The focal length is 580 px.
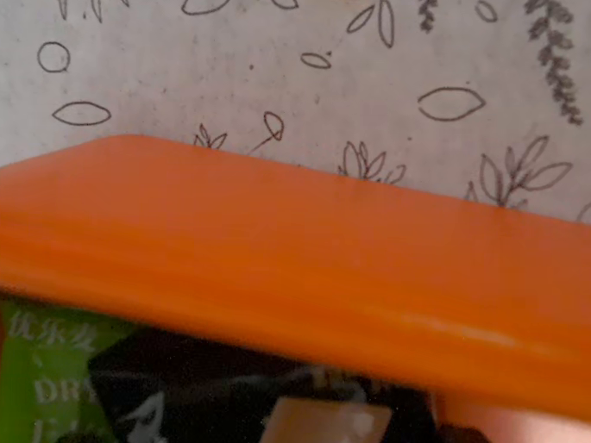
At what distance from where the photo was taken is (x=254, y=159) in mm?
104

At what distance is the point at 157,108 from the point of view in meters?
0.10

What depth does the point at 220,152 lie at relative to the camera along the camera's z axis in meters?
0.10

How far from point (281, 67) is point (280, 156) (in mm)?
15

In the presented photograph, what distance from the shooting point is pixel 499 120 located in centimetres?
9.9

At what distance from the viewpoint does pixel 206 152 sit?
0.328 ft

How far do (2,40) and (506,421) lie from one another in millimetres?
112

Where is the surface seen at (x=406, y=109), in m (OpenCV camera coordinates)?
(0.019, -0.018, 0.100)

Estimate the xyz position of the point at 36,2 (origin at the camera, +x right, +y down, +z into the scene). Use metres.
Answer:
(-0.048, -0.038, 0.102)

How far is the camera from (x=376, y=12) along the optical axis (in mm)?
96

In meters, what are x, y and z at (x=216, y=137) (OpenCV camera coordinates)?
(-0.014, -0.015, 0.105)

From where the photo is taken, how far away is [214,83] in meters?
0.10

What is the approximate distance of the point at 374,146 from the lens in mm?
102

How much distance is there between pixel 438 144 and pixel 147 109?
0.05m

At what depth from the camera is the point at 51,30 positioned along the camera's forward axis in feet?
0.34

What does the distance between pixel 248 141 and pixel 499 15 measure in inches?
1.84
